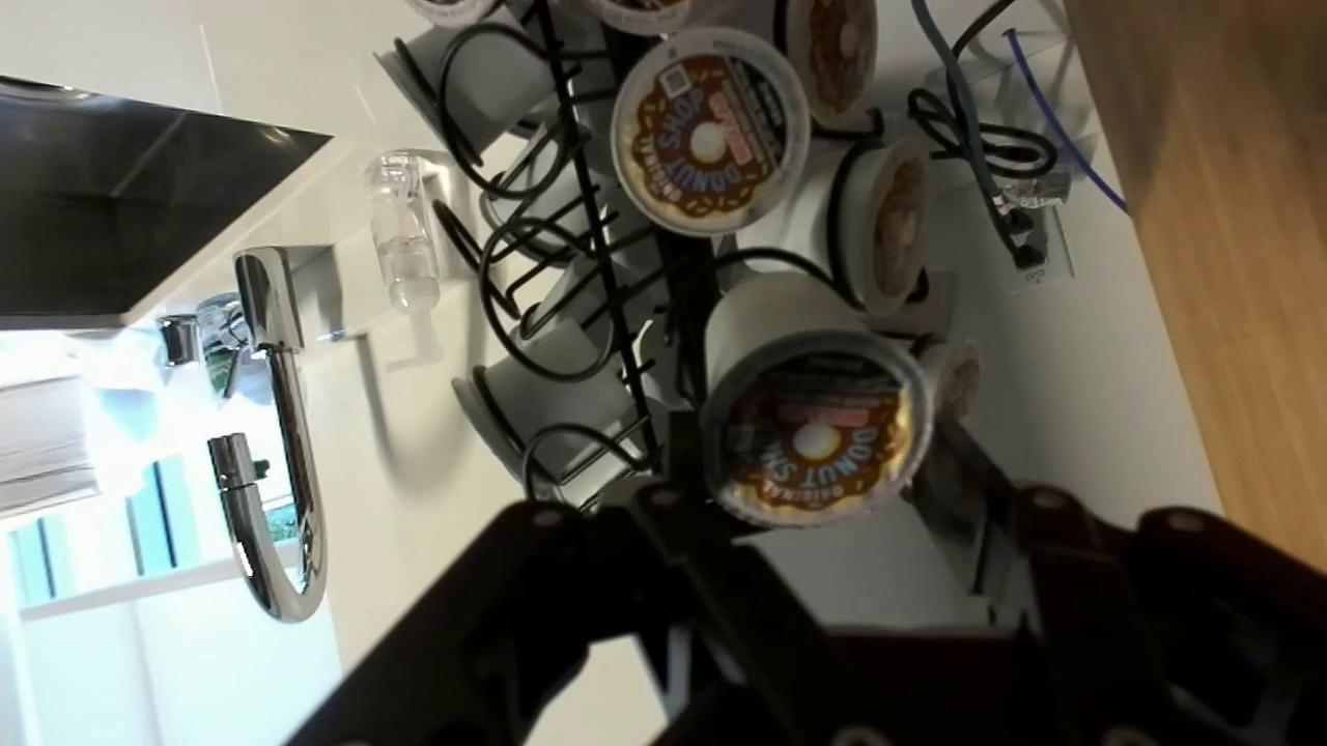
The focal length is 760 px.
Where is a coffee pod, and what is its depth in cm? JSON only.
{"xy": [817, 412], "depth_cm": 14.6}
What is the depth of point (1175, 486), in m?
0.81
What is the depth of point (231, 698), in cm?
142.0
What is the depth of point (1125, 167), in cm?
27.6
